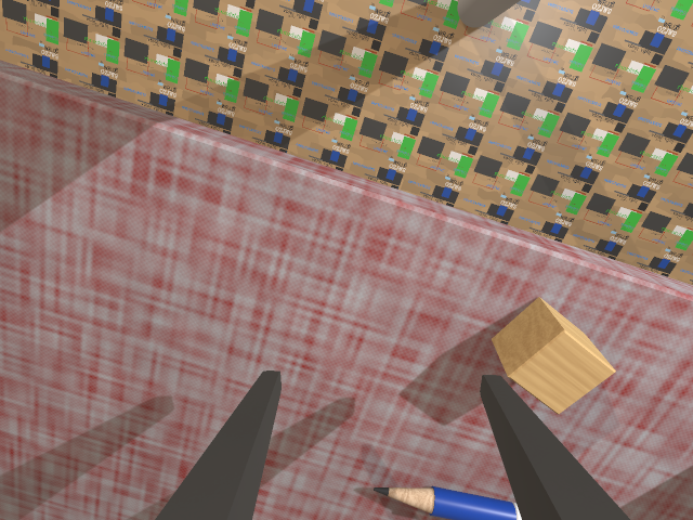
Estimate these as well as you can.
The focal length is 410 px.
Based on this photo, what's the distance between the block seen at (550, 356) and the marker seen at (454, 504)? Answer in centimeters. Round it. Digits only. 12
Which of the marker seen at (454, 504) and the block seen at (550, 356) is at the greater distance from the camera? marker
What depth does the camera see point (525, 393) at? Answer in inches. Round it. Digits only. 9
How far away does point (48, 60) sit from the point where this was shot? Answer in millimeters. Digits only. 1057
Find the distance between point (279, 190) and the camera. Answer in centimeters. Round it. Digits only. 19
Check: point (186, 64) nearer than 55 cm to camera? no
